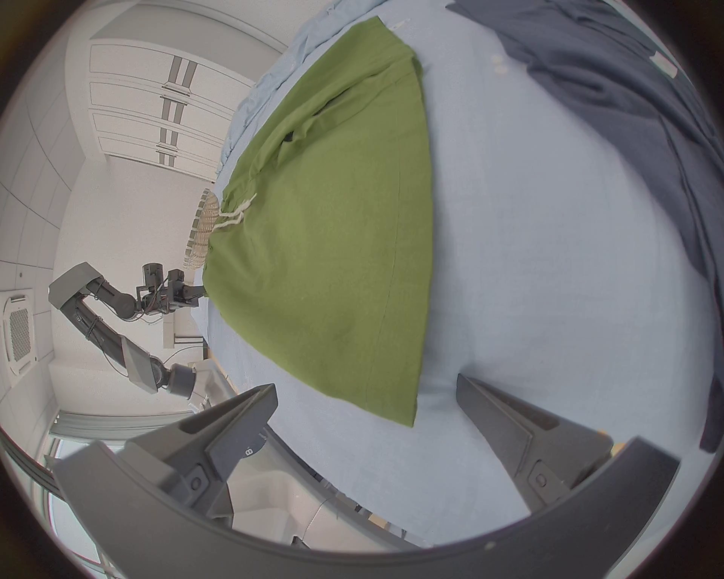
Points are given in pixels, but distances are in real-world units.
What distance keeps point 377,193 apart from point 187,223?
3192mm

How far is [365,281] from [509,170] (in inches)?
3.82

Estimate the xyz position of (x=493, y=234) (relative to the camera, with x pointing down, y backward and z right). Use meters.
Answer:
(-0.025, -0.077, 0.060)

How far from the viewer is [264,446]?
194 mm

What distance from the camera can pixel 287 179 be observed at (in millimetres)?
197

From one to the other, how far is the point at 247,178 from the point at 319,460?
38.3 cm

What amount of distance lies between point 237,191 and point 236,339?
0.863 ft

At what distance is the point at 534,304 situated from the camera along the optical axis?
63 millimetres

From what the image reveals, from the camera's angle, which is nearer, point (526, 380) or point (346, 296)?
point (526, 380)

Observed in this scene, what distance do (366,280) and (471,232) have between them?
0.062m

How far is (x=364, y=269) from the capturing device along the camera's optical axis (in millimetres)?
116

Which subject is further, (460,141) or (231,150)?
(231,150)

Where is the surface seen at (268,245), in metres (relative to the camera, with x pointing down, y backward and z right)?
(-0.050, -0.200, -0.102)

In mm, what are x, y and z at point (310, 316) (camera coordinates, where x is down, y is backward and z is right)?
(18, -137, -36)

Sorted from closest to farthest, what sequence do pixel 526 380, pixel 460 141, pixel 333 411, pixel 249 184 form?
pixel 526 380 < pixel 460 141 < pixel 333 411 < pixel 249 184

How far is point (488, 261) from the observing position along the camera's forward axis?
77 millimetres

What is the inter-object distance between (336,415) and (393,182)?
161mm

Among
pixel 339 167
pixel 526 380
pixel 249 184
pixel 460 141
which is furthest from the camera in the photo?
pixel 249 184

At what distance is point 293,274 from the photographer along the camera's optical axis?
164 millimetres

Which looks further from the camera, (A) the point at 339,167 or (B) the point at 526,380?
(A) the point at 339,167

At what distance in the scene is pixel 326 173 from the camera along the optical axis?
0.510ft

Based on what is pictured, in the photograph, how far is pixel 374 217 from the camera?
0.118 m

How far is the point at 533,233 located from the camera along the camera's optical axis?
0.214 ft
